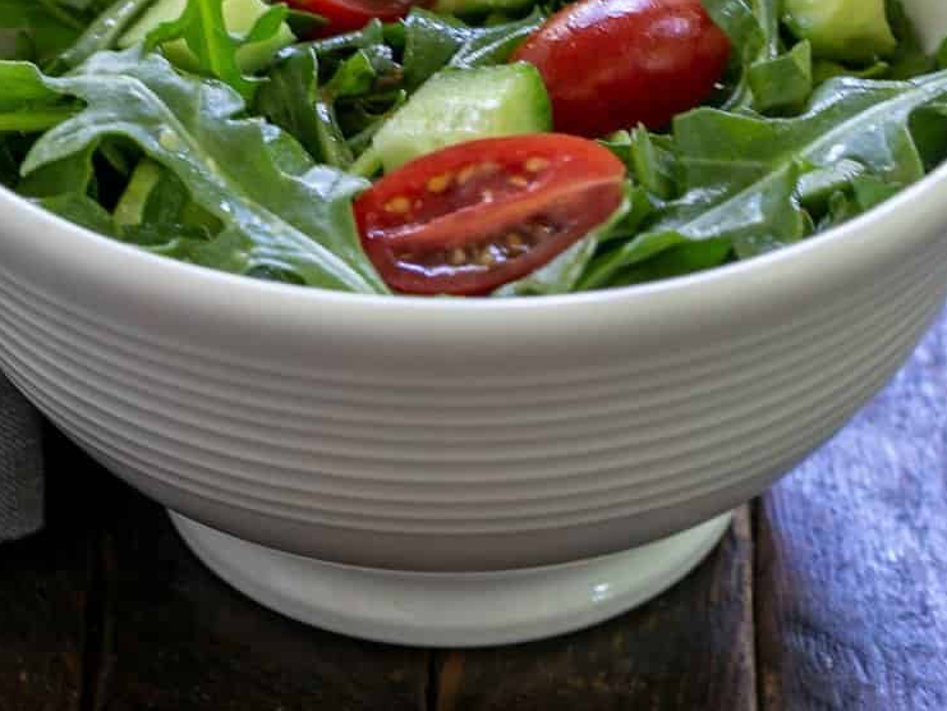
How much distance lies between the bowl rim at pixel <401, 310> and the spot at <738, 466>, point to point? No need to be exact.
55 millimetres
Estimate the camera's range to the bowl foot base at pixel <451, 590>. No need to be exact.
496 millimetres
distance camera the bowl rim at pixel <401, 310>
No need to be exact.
434 millimetres
